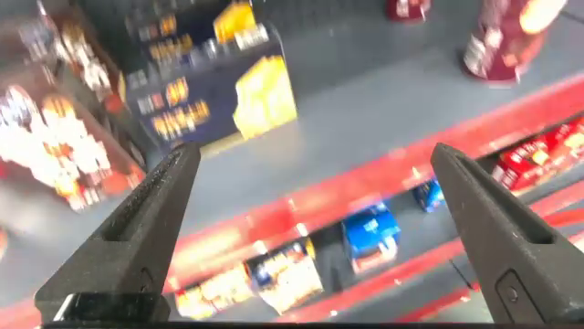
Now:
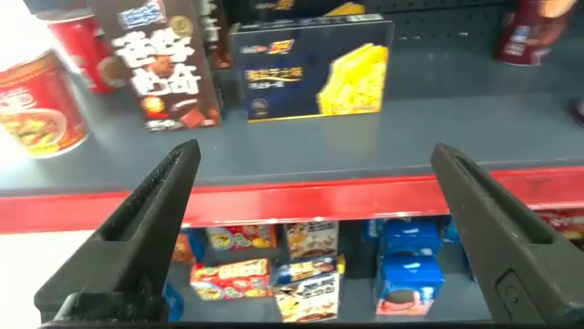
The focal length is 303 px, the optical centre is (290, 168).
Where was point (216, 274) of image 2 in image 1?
[200, 293]
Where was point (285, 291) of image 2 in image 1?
[267, 288]
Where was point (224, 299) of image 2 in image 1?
[216, 312]
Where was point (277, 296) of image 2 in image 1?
[262, 294]
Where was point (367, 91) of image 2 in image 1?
[279, 102]
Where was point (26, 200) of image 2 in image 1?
out of view
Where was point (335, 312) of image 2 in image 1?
[320, 286]
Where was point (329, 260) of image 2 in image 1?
[298, 247]
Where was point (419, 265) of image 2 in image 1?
[377, 223]
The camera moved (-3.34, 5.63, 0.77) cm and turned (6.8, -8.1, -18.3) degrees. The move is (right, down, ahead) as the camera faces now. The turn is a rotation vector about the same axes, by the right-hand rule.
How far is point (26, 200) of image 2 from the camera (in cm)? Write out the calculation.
In image 1: out of view, so can't triangulate
Estimated depth ≈ 29.2 cm
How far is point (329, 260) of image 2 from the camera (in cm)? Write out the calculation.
In image 1: (298, 247)
Lens distortion: small
Corrected for the turn = (298, 247) rotated by (-6.8, 8.1, 18.3) degrees = (309, 292)
Disparity in y = 292 - 260 = 32 px
Pixels from centre = 292 - 168 = 124 px
Depth = (focal length * move down - pixels from centre * move ahead) / disparity = (303 * 5.63 - 124 * 0.77) / 32 = (1705.89 - 95.48) / 32 = 1610.41 / 32 = 50.3 cm
